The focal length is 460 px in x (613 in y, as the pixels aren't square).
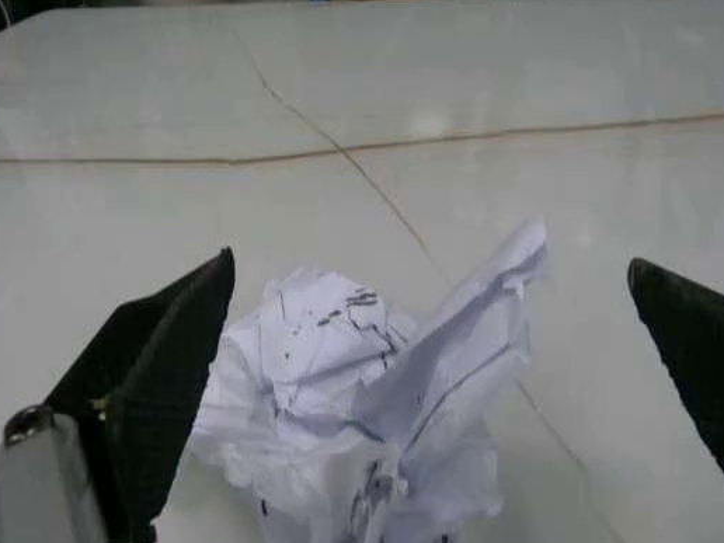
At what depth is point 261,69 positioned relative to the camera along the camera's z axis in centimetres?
45.5

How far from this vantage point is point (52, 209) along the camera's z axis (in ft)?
1.116

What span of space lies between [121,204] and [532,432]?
0.298m

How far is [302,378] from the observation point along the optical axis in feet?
0.531

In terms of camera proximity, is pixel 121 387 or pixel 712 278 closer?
pixel 121 387

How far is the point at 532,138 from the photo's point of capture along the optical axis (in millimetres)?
307

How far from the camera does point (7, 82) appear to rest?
0.544m

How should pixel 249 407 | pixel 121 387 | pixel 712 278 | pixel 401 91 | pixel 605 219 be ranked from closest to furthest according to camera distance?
pixel 121 387 < pixel 249 407 < pixel 712 278 < pixel 605 219 < pixel 401 91

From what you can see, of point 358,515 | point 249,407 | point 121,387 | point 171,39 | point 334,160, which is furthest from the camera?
point 171,39

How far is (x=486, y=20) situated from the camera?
45.8 cm

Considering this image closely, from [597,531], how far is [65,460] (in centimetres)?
15.6

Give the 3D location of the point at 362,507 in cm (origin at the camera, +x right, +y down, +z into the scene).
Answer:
(0.1, 4.8, 12.5)

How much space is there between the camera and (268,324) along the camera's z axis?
0.176 metres

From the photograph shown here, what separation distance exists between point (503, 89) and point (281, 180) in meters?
0.186

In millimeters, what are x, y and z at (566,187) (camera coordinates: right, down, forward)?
(125, -39, 268)

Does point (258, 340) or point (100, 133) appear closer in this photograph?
point (258, 340)

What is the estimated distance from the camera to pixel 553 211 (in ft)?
0.841

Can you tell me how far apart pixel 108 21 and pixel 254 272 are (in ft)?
1.862

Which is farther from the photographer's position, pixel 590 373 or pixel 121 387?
pixel 590 373

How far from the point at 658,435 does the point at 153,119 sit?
16.52 inches

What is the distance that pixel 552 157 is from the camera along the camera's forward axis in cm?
29.0

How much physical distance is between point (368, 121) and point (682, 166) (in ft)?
0.706

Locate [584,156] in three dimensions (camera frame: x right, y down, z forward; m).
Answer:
(0.146, -0.056, 0.286)
